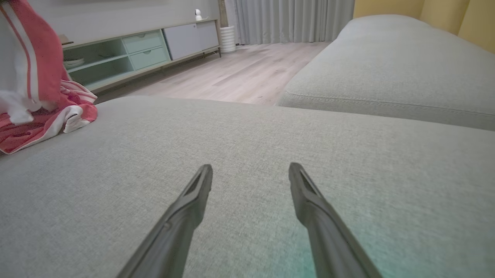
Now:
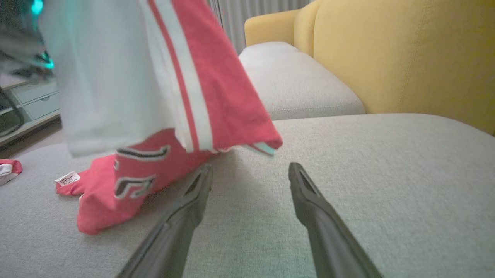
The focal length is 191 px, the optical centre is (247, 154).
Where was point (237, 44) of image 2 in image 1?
[340, 14]
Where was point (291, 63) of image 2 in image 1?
[437, 38]
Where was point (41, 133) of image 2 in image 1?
[140, 83]
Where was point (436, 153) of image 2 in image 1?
out of view
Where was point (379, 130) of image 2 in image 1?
out of view
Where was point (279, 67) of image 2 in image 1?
[417, 41]
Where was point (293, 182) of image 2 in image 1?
on the gripper
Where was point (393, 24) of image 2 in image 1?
out of view
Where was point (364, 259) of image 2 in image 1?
on the gripper
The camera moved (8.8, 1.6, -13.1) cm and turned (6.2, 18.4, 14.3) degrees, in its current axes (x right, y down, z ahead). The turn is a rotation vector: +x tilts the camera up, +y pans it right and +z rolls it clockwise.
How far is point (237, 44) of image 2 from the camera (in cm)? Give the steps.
Match in image 1: (340, 14)
Lens distortion: small
Corrected for the turn = (340, 14) rotated by (-6.2, -18.4, -14.3) degrees = (240, 42)
Shift in x = 240 − 237 = 3 px, too small to triangulate
Estimated depth ≈ 318.1 cm
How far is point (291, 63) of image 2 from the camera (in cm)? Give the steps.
Match in image 1: (437, 38)
Lens distortion: too large to triangulate
Estimated depth ≈ 93.7 cm
